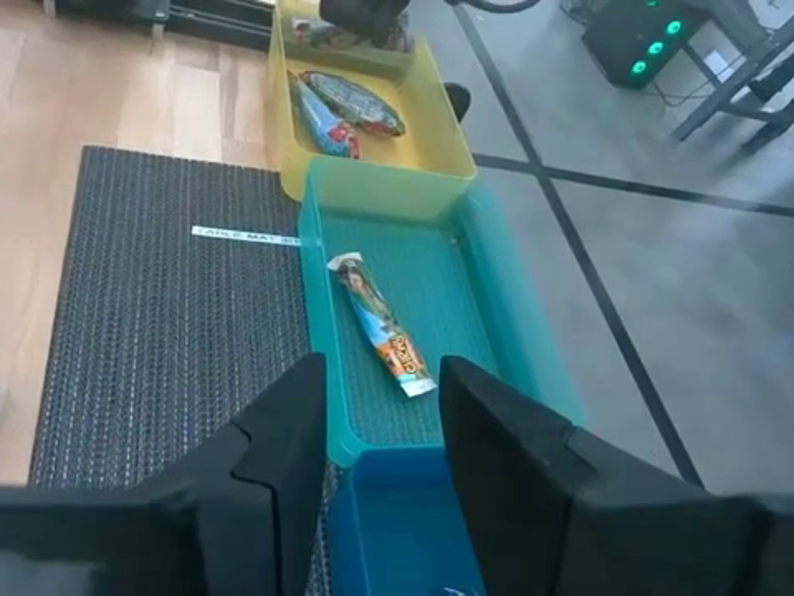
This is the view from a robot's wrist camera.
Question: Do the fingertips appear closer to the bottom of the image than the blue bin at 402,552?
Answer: No.

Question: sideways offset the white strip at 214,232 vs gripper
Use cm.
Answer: Maybe 12 cm to the left.

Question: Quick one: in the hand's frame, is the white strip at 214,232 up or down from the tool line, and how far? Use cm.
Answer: The up/down offset of the white strip at 214,232 from the tool axis, in the end effector's frame, is 5 cm down.

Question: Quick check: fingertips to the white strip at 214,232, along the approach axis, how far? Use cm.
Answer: Estimated 36 cm.

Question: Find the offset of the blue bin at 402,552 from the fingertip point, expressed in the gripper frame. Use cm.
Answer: 4 cm to the right, 23 cm down and 18 cm forward in the gripper frame.

